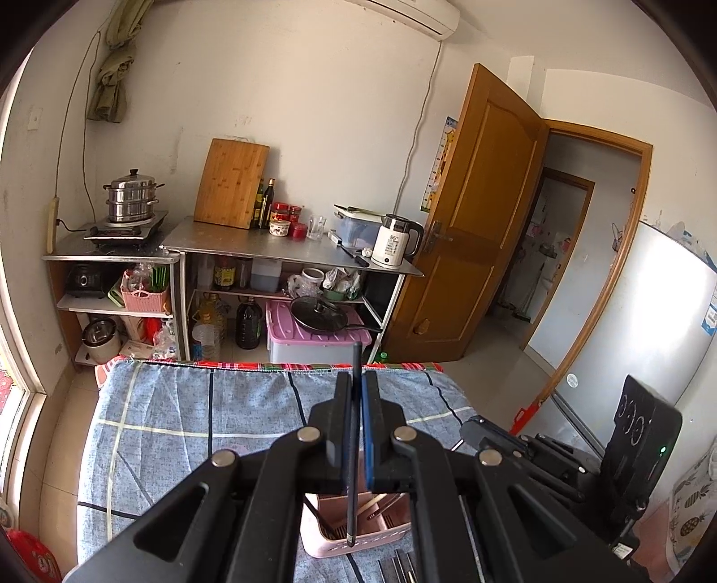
Which sits further from the lens, the steamer pot at pixel (129, 197) or the pink utensil holder at pixel (322, 538)? the steamer pot
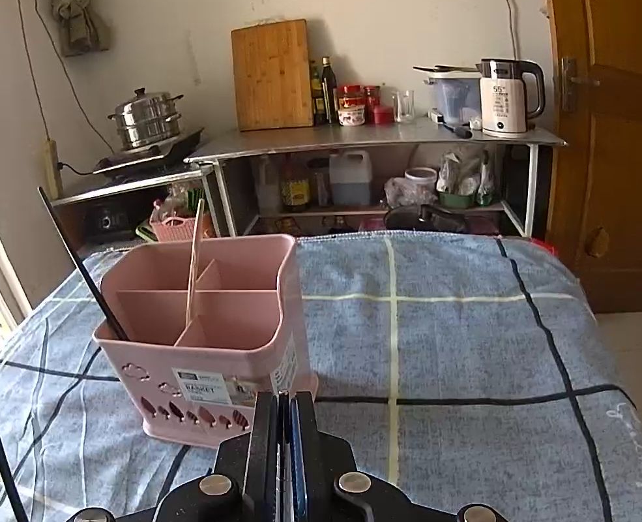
Which sits further from the lens, the point at (474, 353) or the point at (269, 139)? the point at (269, 139)
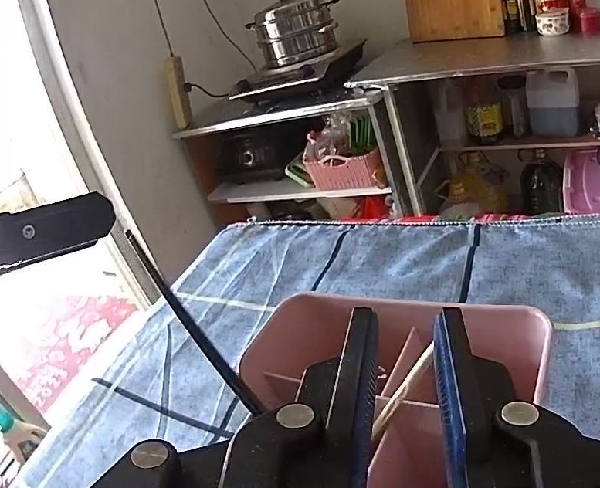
Which sits further from the lens, the wooden chopstick at pixel (405, 390) or the point at (547, 23)? the point at (547, 23)
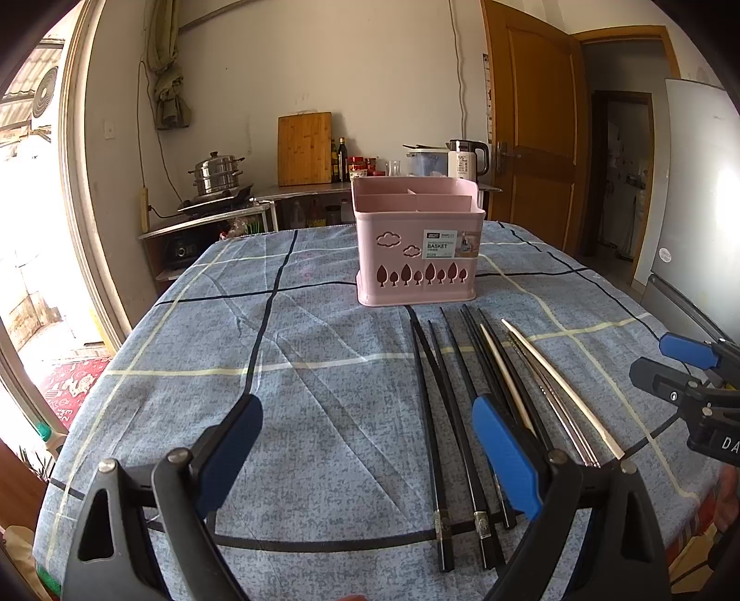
Which sits further from the lens, the pink utensil basket at pixel (418, 245) or the cutting board at pixel (304, 148)? the cutting board
